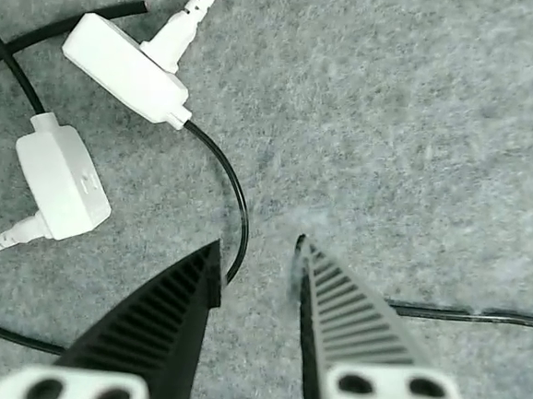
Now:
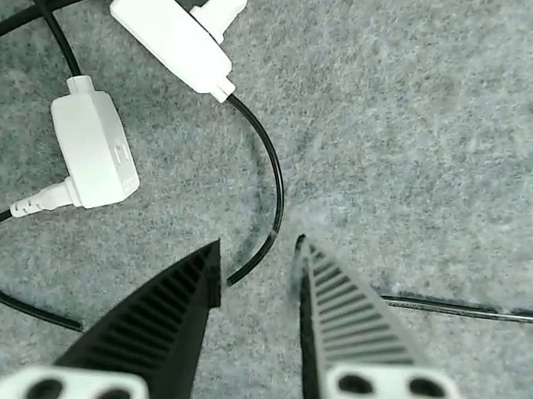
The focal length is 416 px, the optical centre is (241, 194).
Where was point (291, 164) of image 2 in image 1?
[255, 183]
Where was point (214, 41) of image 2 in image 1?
[165, 72]
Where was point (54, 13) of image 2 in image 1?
[16, 55]
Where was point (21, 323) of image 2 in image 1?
[11, 352]
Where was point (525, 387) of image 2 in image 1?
[506, 388]
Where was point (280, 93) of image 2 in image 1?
[238, 115]
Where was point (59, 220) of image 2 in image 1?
[38, 251]
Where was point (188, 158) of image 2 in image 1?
[155, 183]
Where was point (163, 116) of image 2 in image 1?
[128, 145]
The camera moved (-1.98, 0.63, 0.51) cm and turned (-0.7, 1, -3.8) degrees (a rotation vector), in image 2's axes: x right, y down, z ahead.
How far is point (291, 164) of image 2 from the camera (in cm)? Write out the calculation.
In image 1: (255, 183)
Lens distortion: small
Without the rotation = (255, 183) rotated by (0.7, -1, 3.8) degrees = (249, 179)
Parallax in x = 249 - 291 = -42 px
Pixels from centre = 249 - 241 = 8 px
Depth = (focal length × move right - pixels from centre × move ahead) / parallax = (416 × (-1.98) - 8 × 0.51) / (-42) = (-823.68 - 4.08) / (-42) = -827.76 / (-42) = 19.7 cm
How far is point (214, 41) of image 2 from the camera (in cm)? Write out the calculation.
In image 1: (165, 72)
Lens distortion: small
Without the rotation = (165, 72) rotated by (0.7, -1, 3.8) degrees = (166, 61)
Parallax in x = 166 - 214 = -48 px
Pixels from centre = 166 - 241 = -75 px
Depth = (focal length × move right - pixels from centre × move ahead) / parallax = (416 × (-1.98) - (-75) × 0.51) / (-48) = (-823.68 - (-38.25)) / (-48) = -785.43 / (-48) = 16.4 cm
